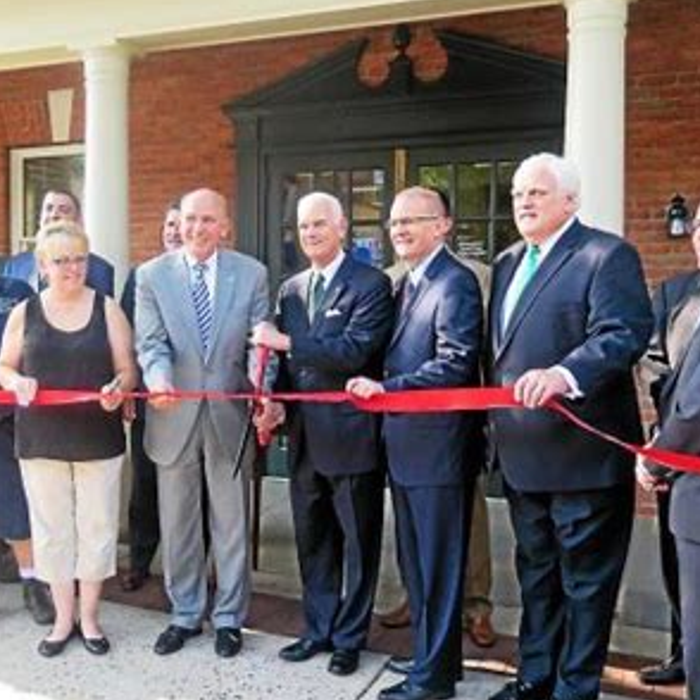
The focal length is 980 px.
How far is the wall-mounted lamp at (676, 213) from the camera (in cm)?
644.1
